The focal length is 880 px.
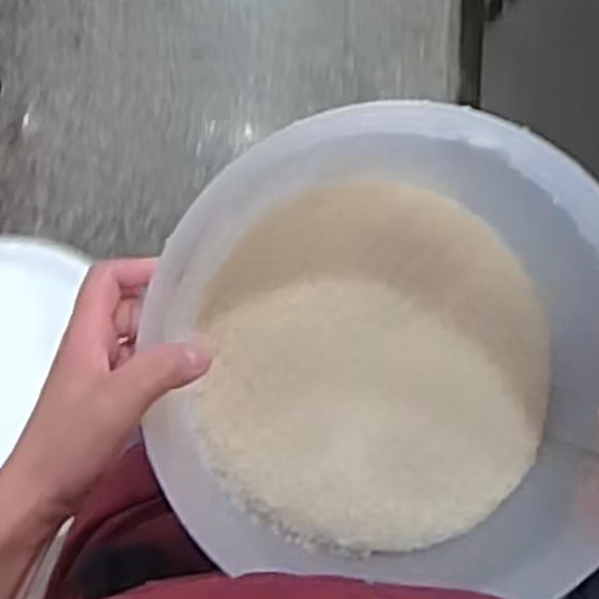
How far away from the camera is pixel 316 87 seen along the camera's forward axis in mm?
1478

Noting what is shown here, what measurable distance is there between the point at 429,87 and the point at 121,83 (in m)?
0.525

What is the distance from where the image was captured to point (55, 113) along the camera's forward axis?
4.664 feet

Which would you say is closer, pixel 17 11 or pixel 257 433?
pixel 257 433

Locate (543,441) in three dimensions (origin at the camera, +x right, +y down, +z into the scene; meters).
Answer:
(0.152, 0.088, 0.558)

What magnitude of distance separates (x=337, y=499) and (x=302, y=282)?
0.135 meters

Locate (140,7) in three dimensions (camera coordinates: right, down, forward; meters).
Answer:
(-0.266, -0.490, 1.449)

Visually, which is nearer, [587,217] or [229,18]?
[587,217]

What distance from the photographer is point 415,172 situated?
56.1 cm

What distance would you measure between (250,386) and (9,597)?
0.642 ft

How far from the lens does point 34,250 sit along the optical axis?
1.082 m

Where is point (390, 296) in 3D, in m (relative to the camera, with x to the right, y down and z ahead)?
(0.057, -0.002, 0.556)

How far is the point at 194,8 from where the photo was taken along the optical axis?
4.766 feet

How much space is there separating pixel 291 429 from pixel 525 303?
0.547ft

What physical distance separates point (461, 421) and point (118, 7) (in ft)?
3.691

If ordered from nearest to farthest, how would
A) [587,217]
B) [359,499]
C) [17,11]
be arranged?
[587,217] < [359,499] < [17,11]

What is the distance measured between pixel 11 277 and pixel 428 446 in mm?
680

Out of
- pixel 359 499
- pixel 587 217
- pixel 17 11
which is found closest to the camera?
pixel 587 217

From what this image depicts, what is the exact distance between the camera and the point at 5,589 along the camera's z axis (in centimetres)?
41.3

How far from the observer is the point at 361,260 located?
22.05 inches

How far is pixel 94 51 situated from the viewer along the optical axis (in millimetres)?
1428

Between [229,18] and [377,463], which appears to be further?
[229,18]

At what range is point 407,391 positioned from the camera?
21.87 inches
